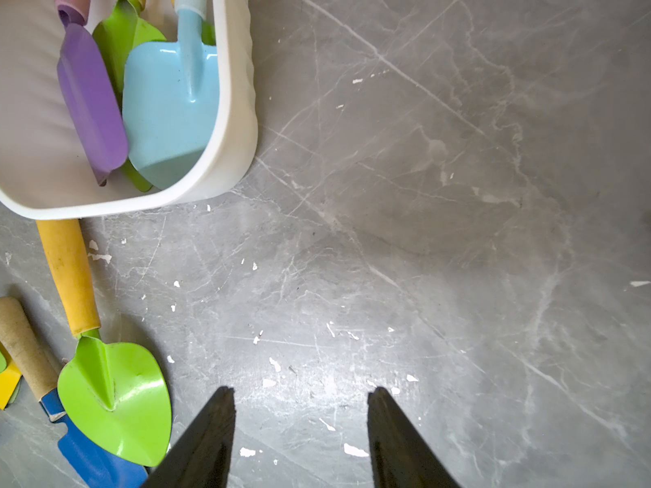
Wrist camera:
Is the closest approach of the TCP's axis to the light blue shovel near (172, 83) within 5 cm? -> no
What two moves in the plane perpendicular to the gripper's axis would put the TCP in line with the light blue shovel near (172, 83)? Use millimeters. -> 80 mm left and 96 mm up
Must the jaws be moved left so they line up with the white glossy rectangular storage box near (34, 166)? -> yes
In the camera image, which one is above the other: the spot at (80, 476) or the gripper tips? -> the gripper tips
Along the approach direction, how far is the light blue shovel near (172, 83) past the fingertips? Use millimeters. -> 136 mm
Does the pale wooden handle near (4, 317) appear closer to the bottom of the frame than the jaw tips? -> no
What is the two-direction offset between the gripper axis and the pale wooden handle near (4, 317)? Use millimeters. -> 243 mm left and 63 mm down
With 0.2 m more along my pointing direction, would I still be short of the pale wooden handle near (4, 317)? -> no
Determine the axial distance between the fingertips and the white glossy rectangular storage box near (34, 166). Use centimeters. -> 11.3 cm
